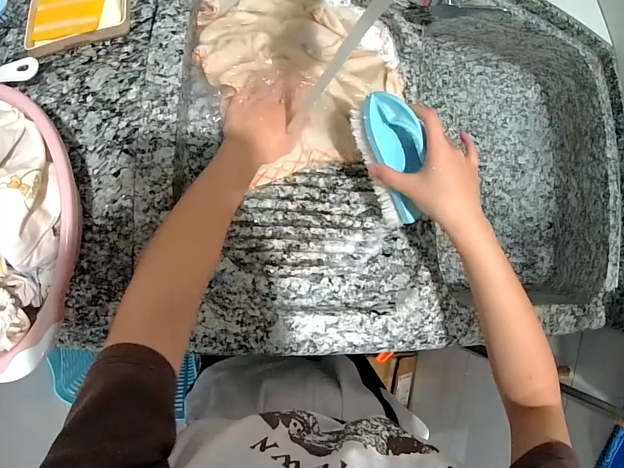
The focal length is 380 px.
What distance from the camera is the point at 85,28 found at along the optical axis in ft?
0.990

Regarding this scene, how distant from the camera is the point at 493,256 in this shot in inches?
12.41

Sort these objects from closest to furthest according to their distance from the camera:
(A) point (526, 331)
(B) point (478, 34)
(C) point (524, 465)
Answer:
1. (C) point (524, 465)
2. (A) point (526, 331)
3. (B) point (478, 34)

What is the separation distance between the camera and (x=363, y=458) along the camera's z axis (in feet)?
0.742

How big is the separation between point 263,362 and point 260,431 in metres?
0.242

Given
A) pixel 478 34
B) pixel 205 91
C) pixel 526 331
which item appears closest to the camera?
pixel 526 331

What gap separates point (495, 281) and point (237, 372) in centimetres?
33.0

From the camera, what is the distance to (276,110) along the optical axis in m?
0.431

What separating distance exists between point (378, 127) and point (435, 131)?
0.061 metres

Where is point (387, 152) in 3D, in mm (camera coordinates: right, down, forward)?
(78, -83, 373)

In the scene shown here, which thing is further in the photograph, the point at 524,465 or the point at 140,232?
the point at 140,232

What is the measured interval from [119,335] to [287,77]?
1.199 feet

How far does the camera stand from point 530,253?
674 millimetres

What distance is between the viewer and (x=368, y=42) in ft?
1.528

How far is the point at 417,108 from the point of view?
0.348 meters

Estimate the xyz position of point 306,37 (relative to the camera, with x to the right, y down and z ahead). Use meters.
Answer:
(-0.001, -0.265, 0.454)

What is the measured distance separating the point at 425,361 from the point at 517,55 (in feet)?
3.303

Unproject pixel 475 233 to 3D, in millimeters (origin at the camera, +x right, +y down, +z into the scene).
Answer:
(150, -3, 321)

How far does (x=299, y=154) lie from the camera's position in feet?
1.479

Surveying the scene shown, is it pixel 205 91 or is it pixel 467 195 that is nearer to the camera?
pixel 467 195

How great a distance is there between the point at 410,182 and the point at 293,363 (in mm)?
276

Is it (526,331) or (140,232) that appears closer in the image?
(526,331)

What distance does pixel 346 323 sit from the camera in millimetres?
398
